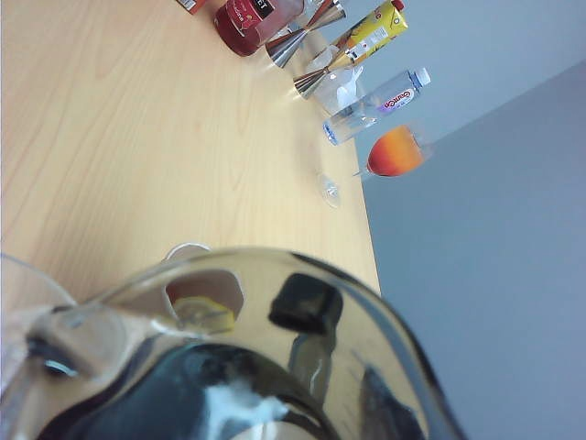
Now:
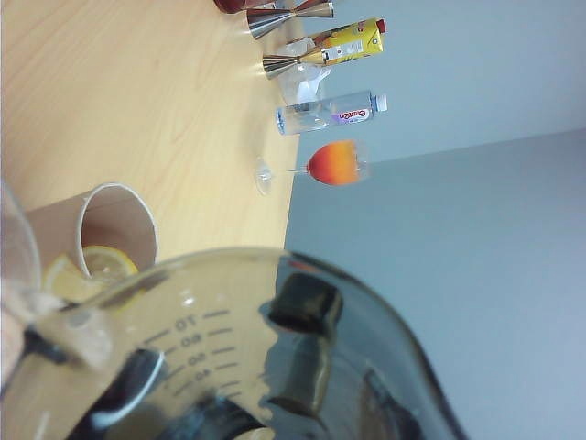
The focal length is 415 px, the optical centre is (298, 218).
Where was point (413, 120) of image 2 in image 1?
[469, 79]
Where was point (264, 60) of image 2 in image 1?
[296, 84]
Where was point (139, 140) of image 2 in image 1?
[204, 198]
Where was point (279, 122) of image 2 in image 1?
[329, 134]
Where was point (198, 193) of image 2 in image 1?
[271, 227]
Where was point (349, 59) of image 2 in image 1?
[377, 48]
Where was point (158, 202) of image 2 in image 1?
[237, 247]
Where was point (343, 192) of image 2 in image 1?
[422, 177]
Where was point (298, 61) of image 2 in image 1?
[328, 71]
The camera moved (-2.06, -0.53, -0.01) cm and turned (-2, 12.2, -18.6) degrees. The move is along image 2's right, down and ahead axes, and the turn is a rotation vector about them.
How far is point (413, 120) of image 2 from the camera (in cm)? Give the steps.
In image 1: (469, 79)
Lens distortion: small
With the camera's turn undone = (469, 79) rotated by (2, -12.2, 18.6) degrees = (410, 118)
Shift in x = 410 - 413 = -3 px, too small to triangulate
Estimated depth ~ 212.7 cm
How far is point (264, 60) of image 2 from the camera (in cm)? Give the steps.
In image 1: (296, 84)
Lens distortion: small
With the camera's turn undone = (296, 84) rotated by (2, -12.2, 18.6) degrees = (254, 58)
Shift in x = 254 - 264 = -10 px
Pixels from centre = 254 - 298 = -44 px
Depth = (focal length * move right - pixels from centre * move ahead) / shift = (415 * (-2.06) - (-44) * (-0.01)) / (-10) = (-854.9 - 0.44) / (-10) = -855.34 / (-10) = 85.5 cm
